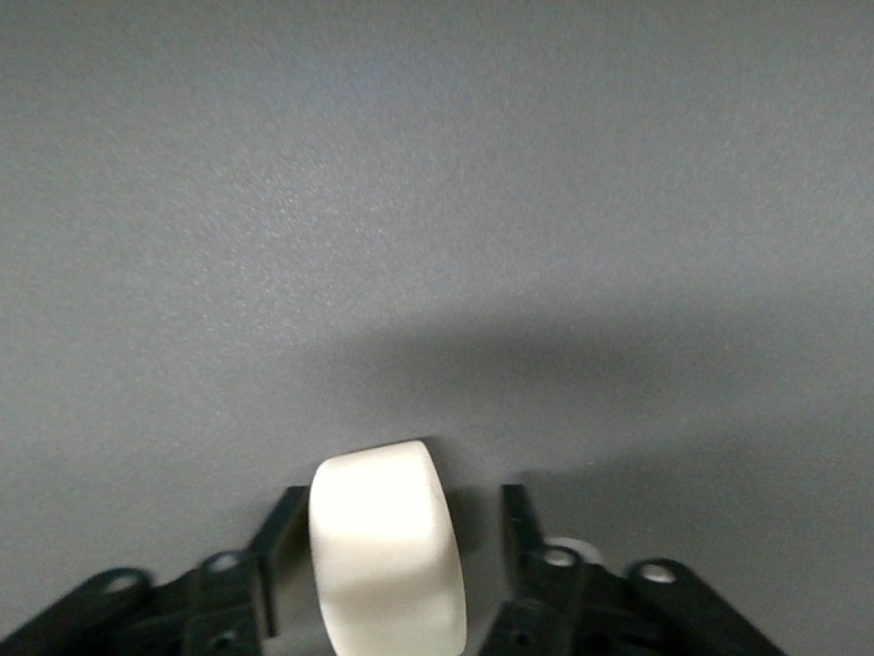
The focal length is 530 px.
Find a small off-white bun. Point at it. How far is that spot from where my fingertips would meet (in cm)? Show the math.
Where the fingertips would meet: pixel (408, 534), depth ≈ 16.4 cm
Small off-white bun: pixel (387, 563), depth ≈ 13.1 cm
Forward = object depth − fingertip depth = 13.1 − 16.4 = -3.3 cm
Right of the fingertips ≈ -0.3 cm
Down from the fingertips ≈ -0.5 cm
Total distance = √(forward² + right² + down²) = √((-3.3)² + (-0.3)² + (-0.5)²) = 3.4 cm
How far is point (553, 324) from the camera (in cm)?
16.4
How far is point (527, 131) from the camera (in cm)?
16.0
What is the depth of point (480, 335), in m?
0.164
